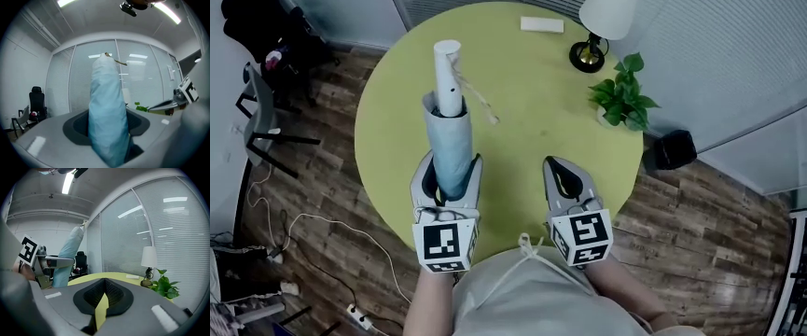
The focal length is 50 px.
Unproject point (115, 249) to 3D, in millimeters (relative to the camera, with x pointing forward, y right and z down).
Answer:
(962, 207, -55)

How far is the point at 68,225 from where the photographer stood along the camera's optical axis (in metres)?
1.82

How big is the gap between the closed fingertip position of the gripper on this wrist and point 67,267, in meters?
0.13

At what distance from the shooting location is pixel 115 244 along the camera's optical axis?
960 millimetres

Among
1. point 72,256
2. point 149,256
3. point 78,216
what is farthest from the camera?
point 78,216

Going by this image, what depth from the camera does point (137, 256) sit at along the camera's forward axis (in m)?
0.66

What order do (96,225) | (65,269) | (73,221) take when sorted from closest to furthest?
(65,269), (96,225), (73,221)

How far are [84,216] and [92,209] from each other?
1.525ft

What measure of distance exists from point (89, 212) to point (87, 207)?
294mm

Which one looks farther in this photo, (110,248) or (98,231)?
(98,231)

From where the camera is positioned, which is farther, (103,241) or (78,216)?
(78,216)

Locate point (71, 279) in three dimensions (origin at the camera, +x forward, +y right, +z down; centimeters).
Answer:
(166.1, -141.2, 113.6)

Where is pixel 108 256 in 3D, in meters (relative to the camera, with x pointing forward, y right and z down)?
(1.107, 0.089, 0.100)

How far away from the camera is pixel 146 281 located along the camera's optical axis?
14.25 inches

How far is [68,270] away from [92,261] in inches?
64.88

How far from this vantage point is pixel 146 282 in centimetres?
34.9

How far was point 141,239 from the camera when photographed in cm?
59.9

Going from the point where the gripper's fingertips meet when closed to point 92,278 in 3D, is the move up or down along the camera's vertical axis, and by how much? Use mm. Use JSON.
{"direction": "down", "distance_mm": 302}

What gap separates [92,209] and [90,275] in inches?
100.32

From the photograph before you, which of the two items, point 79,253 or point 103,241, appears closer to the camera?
point 103,241

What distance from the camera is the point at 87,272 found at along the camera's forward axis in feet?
7.15

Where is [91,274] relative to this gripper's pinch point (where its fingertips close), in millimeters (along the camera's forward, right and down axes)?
(628, -207, 305)

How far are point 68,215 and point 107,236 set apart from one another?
78.68 inches

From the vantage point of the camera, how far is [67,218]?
1.79m

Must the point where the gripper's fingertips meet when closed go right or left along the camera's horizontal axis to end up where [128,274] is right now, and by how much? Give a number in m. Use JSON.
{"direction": "right", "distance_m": 0.360}

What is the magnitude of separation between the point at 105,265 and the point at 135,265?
73.0 cm

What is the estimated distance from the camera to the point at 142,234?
580mm
